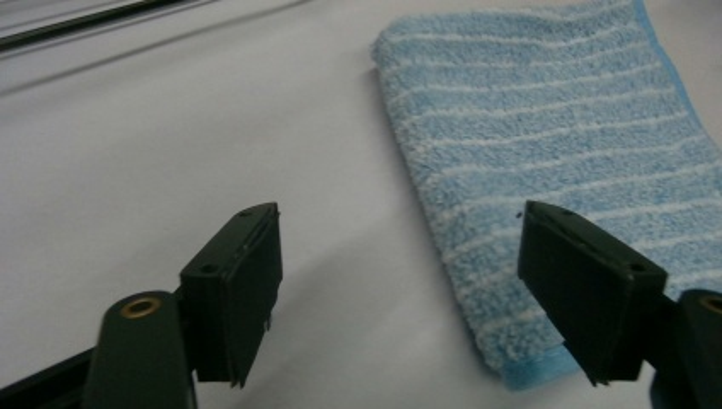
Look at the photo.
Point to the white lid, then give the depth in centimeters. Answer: The camera can't see the white lid from here.
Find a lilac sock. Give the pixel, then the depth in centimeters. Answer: I can't spot any lilac sock.
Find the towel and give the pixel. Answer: [552, 161]
